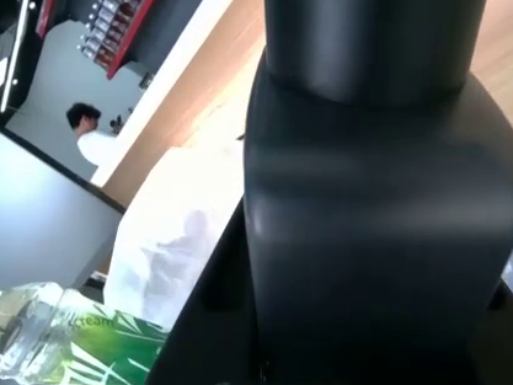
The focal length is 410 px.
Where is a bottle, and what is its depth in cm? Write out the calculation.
Location: (49, 340)
Endpoints: (27, 384), (47, 283)
Size in the image = √((47 - 27)² + (384 - 283)²) = 103 px
True size ≈ 6.4 cm
Distance from the camera = focal length × true size / size in the image = 410 × 6.4 / 103 = 25.5 cm
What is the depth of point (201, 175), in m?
0.347
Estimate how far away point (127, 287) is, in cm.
40.3
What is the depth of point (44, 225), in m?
0.662
